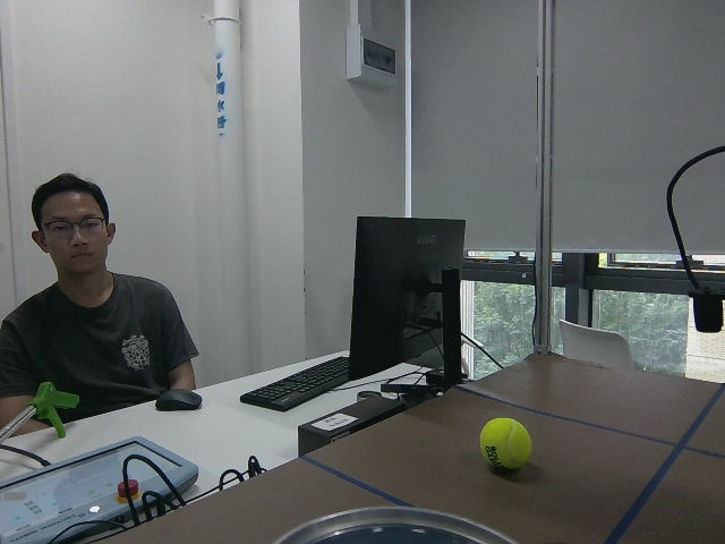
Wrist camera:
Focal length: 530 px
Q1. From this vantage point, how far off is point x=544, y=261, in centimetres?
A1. Around 128.7 centimetres.

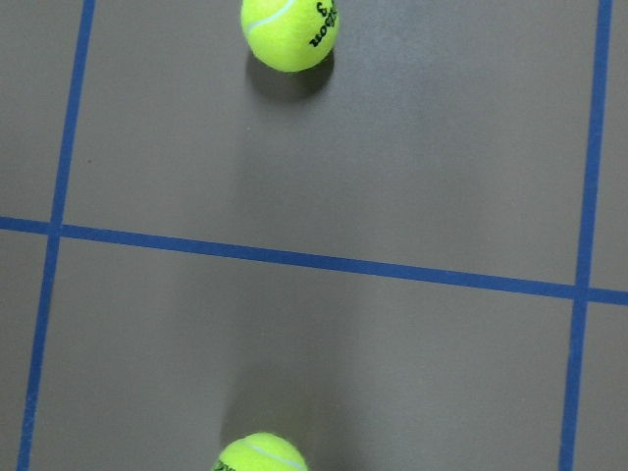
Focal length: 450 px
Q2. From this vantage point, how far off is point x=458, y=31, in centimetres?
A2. Around 34.4 centimetres.

